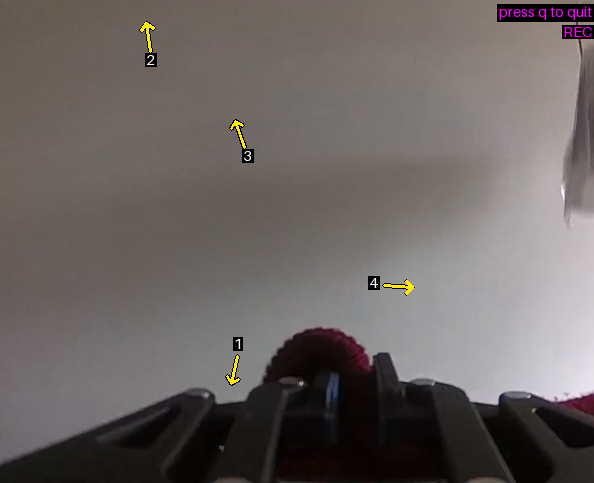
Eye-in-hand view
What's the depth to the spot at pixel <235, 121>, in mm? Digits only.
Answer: 727
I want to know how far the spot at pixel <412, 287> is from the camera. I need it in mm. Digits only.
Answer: 778
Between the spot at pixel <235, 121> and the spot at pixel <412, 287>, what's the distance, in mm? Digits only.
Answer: 432
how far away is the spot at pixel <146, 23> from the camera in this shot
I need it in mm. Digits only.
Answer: 689
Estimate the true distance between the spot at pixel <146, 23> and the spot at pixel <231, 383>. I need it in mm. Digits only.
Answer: 666
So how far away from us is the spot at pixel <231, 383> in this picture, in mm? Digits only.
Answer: 762
